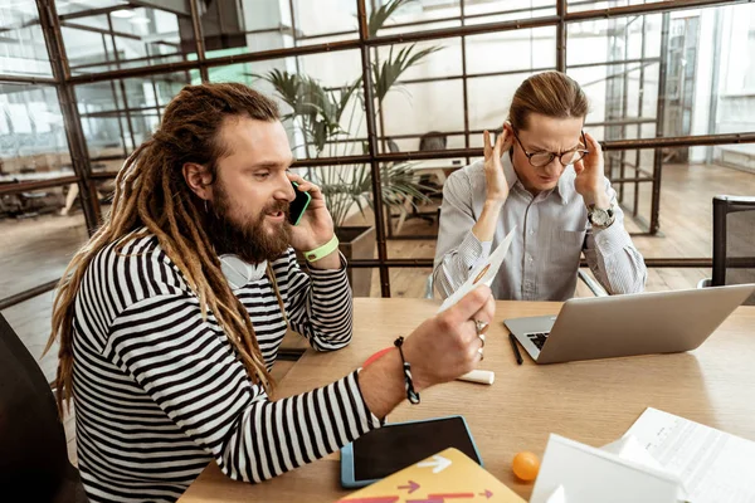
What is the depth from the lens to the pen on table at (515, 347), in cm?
109.1
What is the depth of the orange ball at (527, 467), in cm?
70.3
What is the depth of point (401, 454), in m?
0.785
